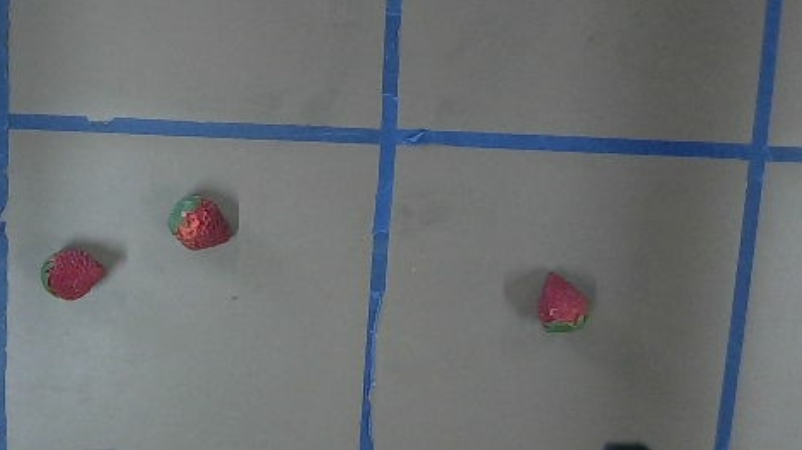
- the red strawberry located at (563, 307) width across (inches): 1.1
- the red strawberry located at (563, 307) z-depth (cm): 48.5
